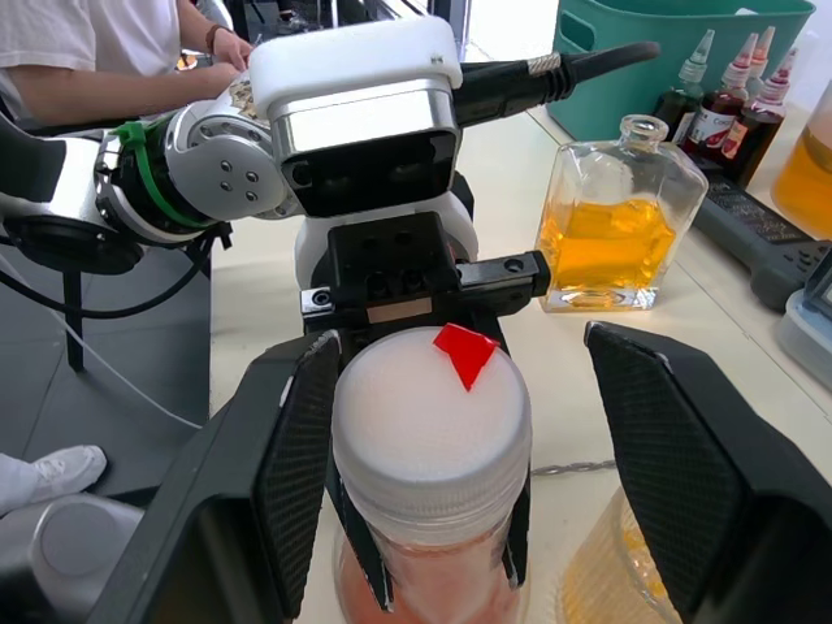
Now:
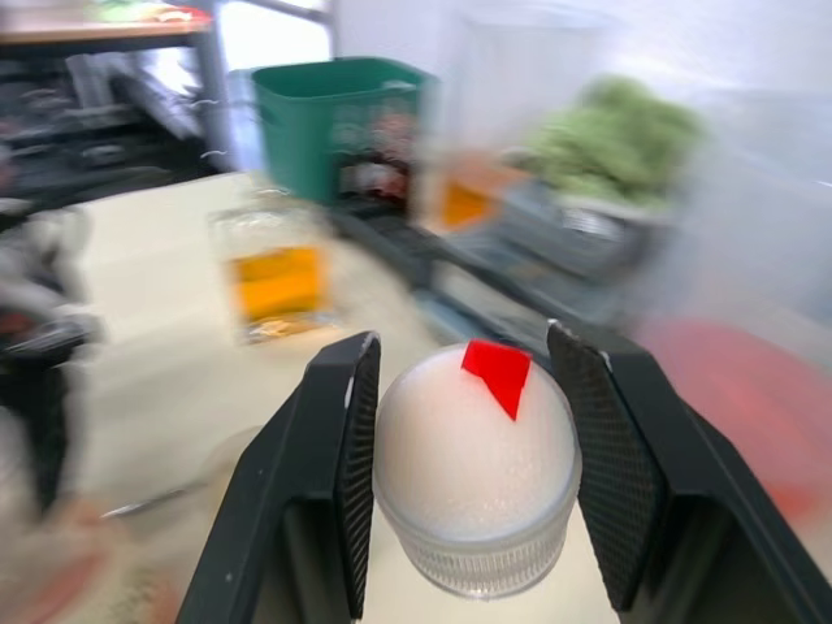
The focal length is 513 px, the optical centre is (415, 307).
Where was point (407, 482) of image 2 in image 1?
moved
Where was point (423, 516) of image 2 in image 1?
moved
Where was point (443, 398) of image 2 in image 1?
moved
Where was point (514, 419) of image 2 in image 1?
moved
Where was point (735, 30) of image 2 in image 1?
out of view
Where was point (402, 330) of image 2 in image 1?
[747, 339]
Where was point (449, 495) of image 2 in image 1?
moved
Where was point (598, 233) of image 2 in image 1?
out of view
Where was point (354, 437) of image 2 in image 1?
on the gripper
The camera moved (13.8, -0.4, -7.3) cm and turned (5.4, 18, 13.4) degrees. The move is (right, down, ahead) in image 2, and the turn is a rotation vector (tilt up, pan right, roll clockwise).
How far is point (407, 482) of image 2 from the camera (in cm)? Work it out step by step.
In image 1: it moved, so can't triangulate
Depth ≈ 8.4 cm
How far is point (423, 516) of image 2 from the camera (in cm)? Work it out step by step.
In image 1: it moved, so can't triangulate
Depth ≈ 8.1 cm
